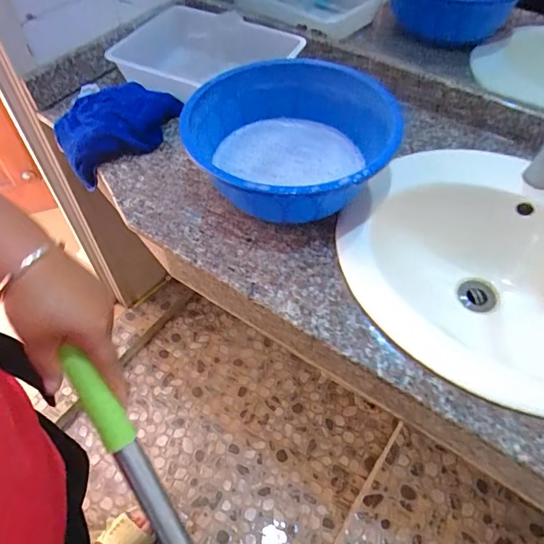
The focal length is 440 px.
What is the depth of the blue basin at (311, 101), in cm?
66.7
